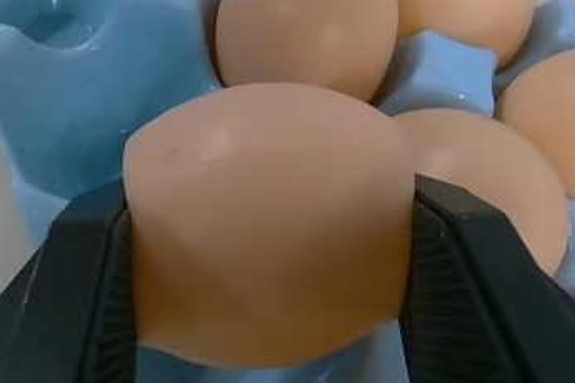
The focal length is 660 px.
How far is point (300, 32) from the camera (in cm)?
13.2
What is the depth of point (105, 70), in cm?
14.7
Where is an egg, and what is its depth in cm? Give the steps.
Location: (269, 189)
Opposite edges: (261, 83), (284, 365)
Apparent span = √((284 − 261)² + (365 − 83)²) = 283 px
Real span ≈ 3.7 cm
Distance = focal length × real span ÷ apparent span = 660 × 3.7 ÷ 283 = 8.6 cm
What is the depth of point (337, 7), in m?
0.133
